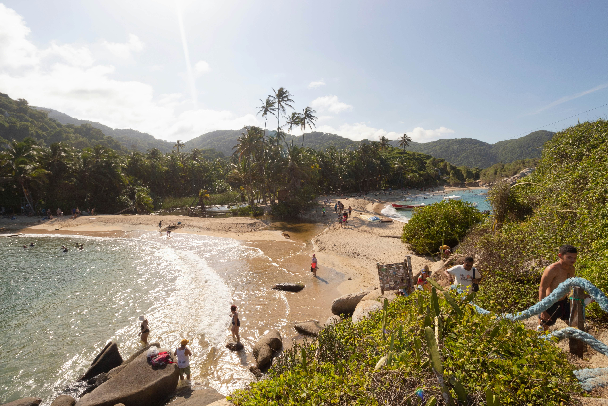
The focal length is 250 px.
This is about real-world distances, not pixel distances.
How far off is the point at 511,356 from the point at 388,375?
56.5 inches

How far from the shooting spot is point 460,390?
2498mm

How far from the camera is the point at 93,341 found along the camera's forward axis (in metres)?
8.66

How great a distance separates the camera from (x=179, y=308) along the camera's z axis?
10672 mm

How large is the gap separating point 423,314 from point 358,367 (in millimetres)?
1294

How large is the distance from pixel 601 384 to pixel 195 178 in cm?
6110

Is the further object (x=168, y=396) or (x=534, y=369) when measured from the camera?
(x=168, y=396)

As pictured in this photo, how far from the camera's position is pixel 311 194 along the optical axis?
109ft

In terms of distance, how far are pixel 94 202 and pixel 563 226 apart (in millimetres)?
45842

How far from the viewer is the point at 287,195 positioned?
34562 mm

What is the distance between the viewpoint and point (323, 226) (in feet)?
90.8

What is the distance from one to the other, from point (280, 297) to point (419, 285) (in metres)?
6.29

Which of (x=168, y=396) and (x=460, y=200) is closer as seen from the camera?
(x=168, y=396)

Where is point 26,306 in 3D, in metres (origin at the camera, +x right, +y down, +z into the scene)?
(-12.62, 4.70, 11.29)

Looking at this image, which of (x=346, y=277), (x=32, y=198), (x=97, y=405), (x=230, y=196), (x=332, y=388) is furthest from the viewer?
(x=230, y=196)

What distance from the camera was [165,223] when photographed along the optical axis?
91.5 ft

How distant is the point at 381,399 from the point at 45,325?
519 inches

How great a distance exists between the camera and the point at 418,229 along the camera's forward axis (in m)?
13.5

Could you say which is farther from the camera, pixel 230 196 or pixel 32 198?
pixel 230 196

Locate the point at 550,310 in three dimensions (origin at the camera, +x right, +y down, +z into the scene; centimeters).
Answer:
(396, 173, 398)

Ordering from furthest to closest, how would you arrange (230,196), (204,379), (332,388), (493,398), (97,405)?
(230,196) → (204,379) → (97,405) → (332,388) → (493,398)

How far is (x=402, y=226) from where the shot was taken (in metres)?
23.1

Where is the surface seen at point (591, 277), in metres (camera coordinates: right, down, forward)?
(5.06, 1.32, 4.36)
